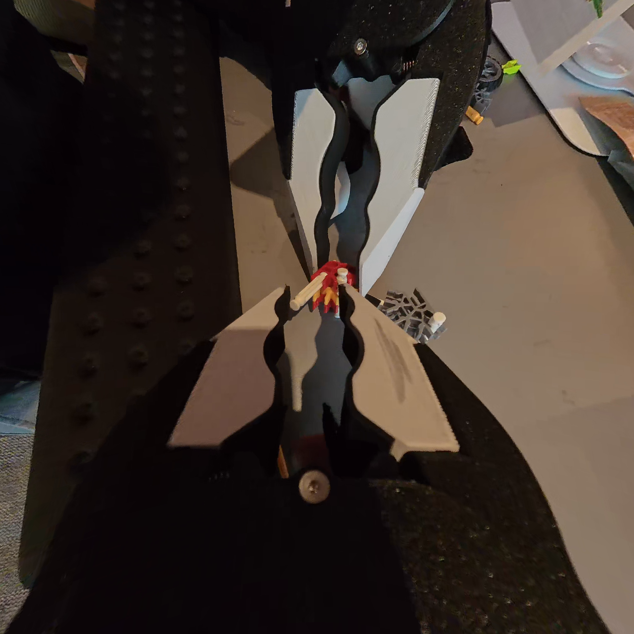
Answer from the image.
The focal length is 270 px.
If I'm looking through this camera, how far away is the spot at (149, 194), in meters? 0.166 meters from the camera.
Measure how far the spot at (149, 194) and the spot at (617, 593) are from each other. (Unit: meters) I get 0.335 meters.
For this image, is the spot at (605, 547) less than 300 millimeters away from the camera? Yep
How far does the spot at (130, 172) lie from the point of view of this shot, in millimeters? That's 170 millimeters.
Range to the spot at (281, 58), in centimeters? Approximately 13.3 centimeters.
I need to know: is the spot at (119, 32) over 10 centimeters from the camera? Yep
